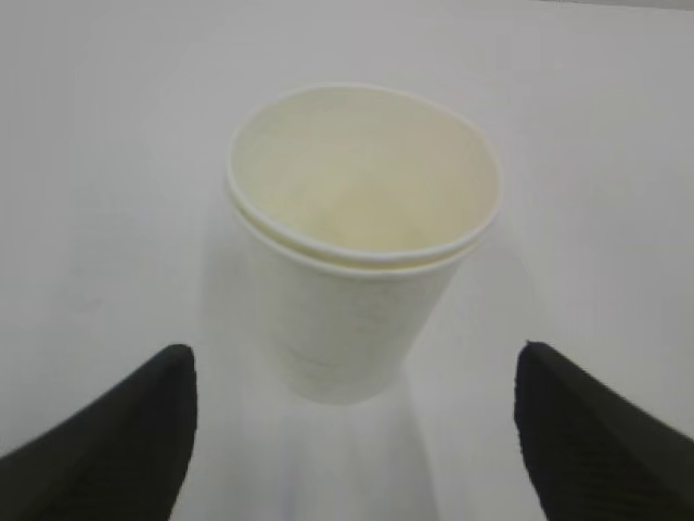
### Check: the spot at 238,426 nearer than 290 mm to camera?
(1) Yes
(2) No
1

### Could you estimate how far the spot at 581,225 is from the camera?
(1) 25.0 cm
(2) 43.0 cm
1

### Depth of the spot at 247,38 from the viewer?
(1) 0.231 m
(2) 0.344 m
2

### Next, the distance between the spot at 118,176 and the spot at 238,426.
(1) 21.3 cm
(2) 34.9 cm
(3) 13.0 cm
3

